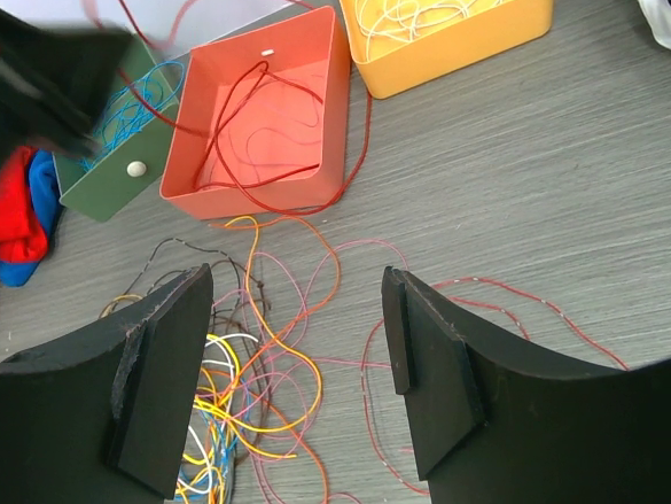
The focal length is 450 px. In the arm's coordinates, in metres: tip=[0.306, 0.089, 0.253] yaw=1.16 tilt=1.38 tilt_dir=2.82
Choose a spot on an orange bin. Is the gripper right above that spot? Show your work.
Orange bin: pixel (282, 131)
Going straight down, the gripper lands at: (438, 384)
Offset right in the picture ≈ -0.133 m
Offset up in the picture ≈ 0.279 m
Picture right, in the arm's axes = (cos(yaw), sin(yaw)) = (cos(1.16), sin(1.16)) = (0.399, 0.917)
Picture up, in the arm's axes = (-sin(yaw), cos(yaw)) = (-0.917, 0.399)
Move = offset right * picture right + offset up * picture up = -0.133 * (0.399, 0.917) + 0.279 * (-0.917, 0.399) = (-0.309, -0.011) m
New position = tip + move = (0.306, 0.089) + (-0.309, -0.011) = (-0.003, 0.078) m
Distance to move = sqrt((-0.309)^2 + (-0.011)^2) = 0.309 m
Lined up (within 0.02 m)? 0.309 >= 0.02, so no
